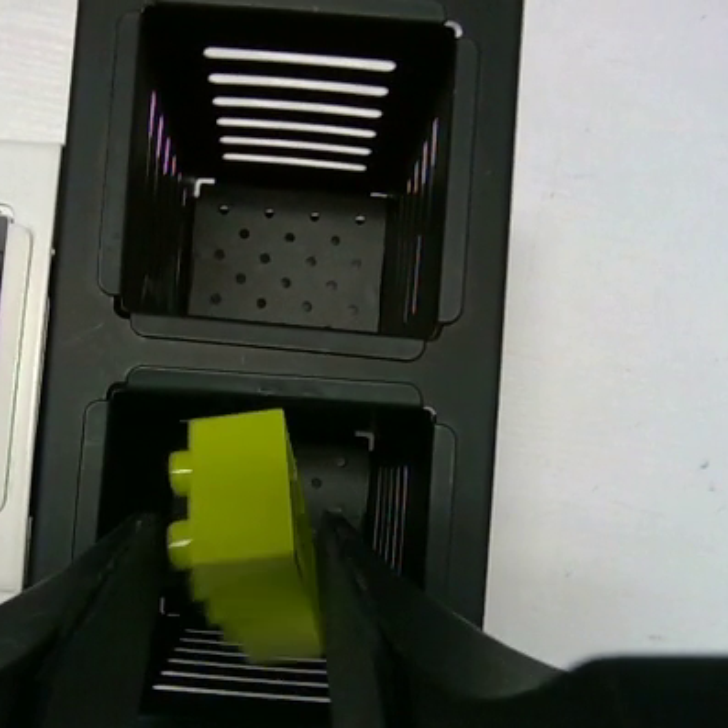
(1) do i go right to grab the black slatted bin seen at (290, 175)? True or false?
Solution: True
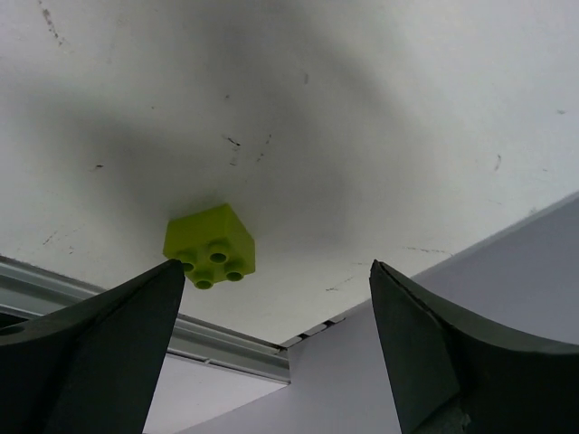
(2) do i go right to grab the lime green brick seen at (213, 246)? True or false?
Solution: False
